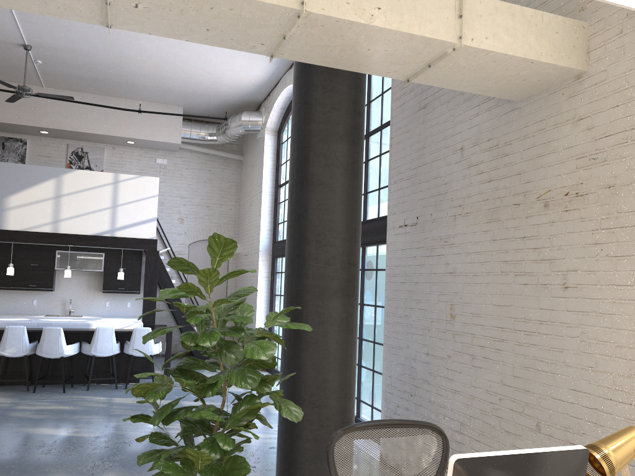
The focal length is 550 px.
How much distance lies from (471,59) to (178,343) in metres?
10.6

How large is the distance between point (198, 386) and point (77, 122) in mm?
11061

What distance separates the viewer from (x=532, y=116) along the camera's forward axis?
3636 mm

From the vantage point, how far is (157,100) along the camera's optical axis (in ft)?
37.6

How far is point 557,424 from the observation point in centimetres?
326

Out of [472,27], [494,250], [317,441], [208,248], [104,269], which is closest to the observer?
[208,248]

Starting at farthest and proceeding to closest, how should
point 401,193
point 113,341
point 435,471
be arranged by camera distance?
point 113,341
point 401,193
point 435,471

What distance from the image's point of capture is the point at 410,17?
283 centimetres

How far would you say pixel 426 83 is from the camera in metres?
3.50

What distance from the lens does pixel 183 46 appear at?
8.80 meters

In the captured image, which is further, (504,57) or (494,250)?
(494,250)

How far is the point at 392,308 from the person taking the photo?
210 inches

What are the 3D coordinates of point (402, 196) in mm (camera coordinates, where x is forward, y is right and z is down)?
(5291, 815, -479)

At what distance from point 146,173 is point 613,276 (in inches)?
432

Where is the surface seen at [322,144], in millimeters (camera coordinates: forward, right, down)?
(3681, 35, -682)

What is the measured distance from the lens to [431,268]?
471 centimetres

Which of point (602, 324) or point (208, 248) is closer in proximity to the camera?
point (208, 248)

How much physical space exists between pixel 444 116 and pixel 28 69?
28.2ft

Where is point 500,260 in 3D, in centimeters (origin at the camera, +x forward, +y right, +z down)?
(386, 128, 10)

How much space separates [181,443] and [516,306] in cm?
380

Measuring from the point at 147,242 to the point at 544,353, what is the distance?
7.64 m

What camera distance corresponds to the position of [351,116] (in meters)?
3.75

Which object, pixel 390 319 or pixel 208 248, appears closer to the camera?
pixel 208 248
